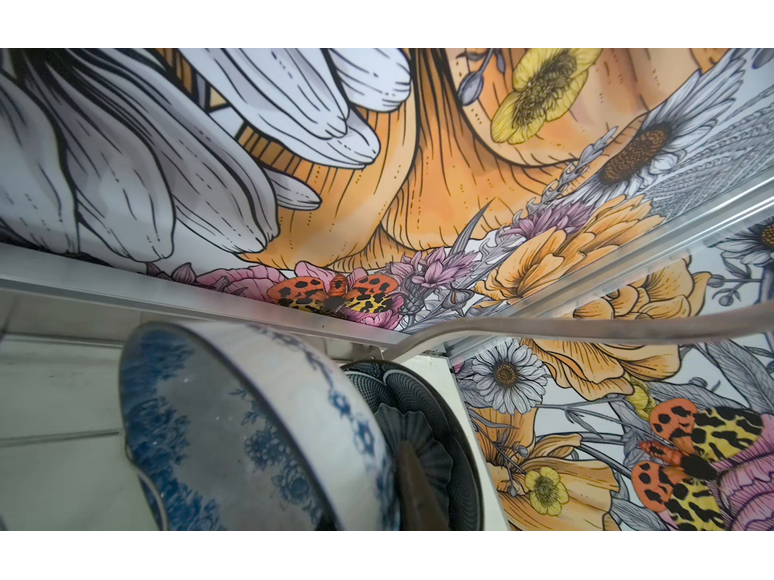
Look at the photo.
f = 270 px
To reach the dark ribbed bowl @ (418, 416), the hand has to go right.
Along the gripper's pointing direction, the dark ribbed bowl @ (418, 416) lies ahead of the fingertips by 60 millimeters.
